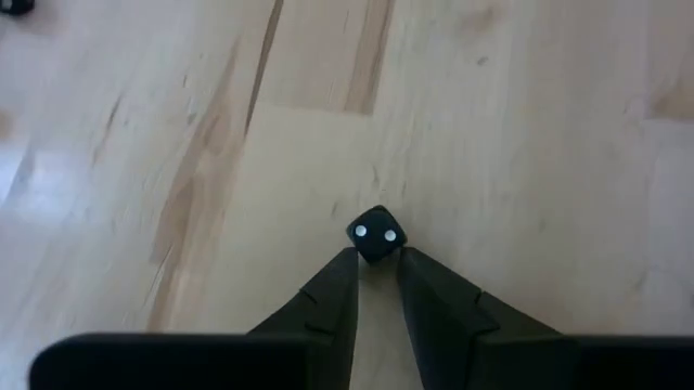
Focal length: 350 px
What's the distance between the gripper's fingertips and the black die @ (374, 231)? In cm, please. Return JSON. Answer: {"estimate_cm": 1.0}
